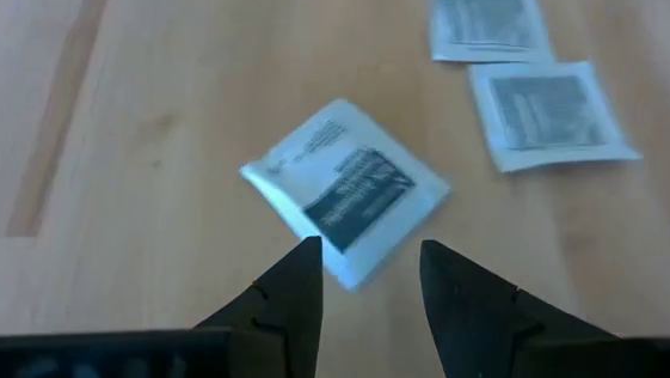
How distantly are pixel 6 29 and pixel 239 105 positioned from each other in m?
0.104

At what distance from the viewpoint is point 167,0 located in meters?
0.170

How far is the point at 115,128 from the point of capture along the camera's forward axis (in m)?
0.144

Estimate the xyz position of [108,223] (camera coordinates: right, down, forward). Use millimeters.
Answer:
(-76, 11, 130)

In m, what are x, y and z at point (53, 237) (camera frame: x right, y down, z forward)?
(-0.092, 0.016, 0.127)

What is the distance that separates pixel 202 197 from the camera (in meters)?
0.135

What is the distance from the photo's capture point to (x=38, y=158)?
138mm

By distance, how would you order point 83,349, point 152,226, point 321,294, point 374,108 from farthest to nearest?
point 374,108 > point 152,226 > point 321,294 > point 83,349

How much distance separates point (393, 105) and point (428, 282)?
0.263ft

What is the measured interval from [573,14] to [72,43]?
224 mm

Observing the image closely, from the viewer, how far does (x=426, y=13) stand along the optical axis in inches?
6.91

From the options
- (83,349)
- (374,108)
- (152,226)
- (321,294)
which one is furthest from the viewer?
(374,108)

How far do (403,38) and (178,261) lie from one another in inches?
5.03

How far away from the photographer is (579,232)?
5.42 inches

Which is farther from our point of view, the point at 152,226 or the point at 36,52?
the point at 36,52

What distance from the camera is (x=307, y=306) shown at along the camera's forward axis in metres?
0.077

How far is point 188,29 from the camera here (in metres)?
0.165

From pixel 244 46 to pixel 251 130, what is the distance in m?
0.042

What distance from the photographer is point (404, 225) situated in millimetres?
134

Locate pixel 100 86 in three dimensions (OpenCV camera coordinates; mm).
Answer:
(-91, -40, 151)

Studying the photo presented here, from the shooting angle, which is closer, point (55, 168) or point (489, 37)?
point (55, 168)

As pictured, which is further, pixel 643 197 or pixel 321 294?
pixel 643 197

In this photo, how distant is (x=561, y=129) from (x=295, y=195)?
0.359 feet
